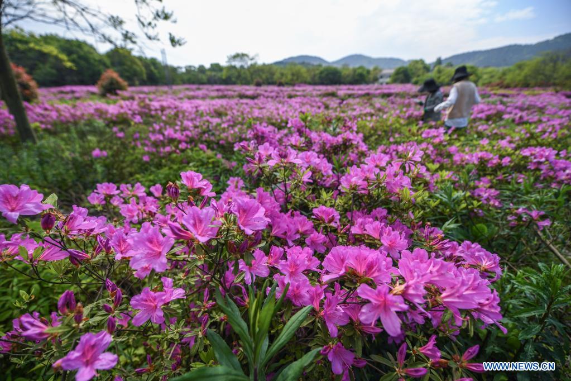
Q: I'm about to grab the person wearing wide-brimmed hat located at column 460, row 100. How wide is it (cm)?
A: 45
Q: Work out how far the person wearing wide-brimmed hat located at column 460, row 100 is from the camera's viewpoint. Answer in cm.
A: 401
